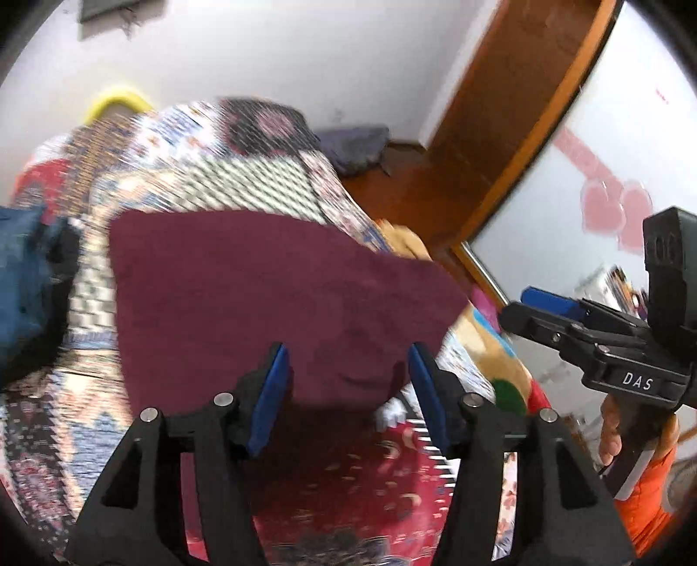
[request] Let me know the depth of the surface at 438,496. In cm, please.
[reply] 15.0 centimetres.
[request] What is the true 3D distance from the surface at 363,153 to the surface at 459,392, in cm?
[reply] 144.2 centimetres.
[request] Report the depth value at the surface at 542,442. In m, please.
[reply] 0.050 metres.
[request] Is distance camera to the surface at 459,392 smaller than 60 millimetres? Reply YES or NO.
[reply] NO.
